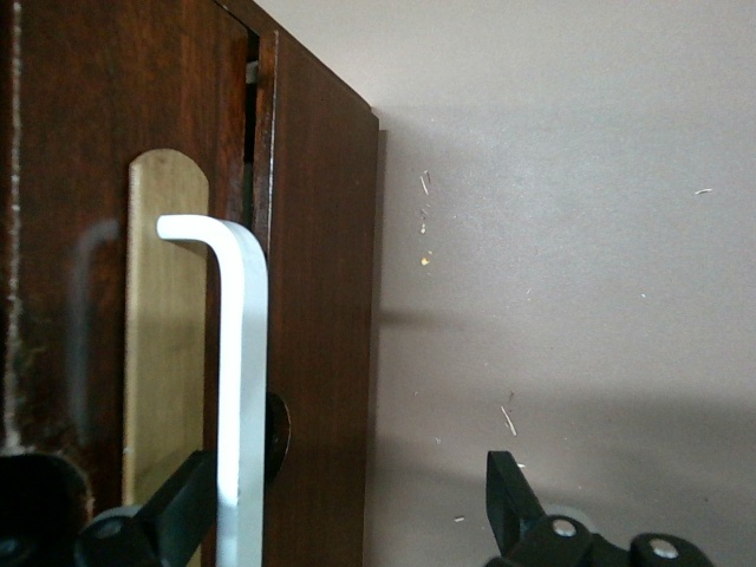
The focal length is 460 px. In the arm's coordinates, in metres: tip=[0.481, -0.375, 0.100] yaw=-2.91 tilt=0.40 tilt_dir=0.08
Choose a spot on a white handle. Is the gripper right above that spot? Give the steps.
White handle: pixel (238, 248)
Spot straight below the gripper: (438, 389)
Offset right in the picture ≈ -0.014 m
Offset up in the picture ≈ 0.075 m
Picture right, in the arm's axes = (cos(yaw), sin(yaw)) = (cos(-2.91), sin(-2.91)) = (-0.973, -0.230)
Picture up, in the arm's axes = (-sin(yaw), cos(yaw)) = (0.230, -0.973)
Move = offset right × picture right + offset up × picture up = -0.014 × (-0.973, -0.230) + 0.075 × (0.230, -0.973) = (0.031, -0.070) m
Target = tip + move = (0.481, -0.375) + (0.031, -0.070) = (0.512, -0.445) m
Length of the move = √(0.031² + (-0.070)²) = 0.077 m
Lined up (within 0.02 m)? 0.077 ≥ 0.02, so no
